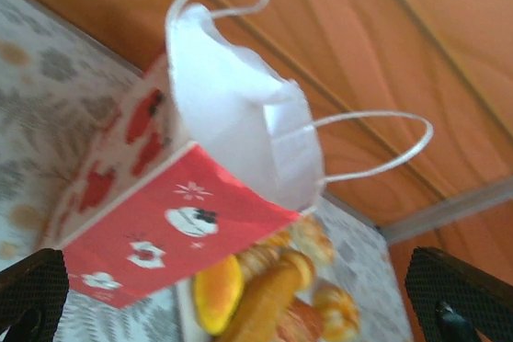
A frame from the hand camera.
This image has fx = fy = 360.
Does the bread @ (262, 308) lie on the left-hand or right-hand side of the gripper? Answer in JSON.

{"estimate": "right"}

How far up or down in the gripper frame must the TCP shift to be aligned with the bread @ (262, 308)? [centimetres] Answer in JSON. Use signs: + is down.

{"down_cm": 32.3}

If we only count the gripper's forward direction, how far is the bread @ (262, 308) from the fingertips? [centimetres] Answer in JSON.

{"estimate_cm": 24.5}

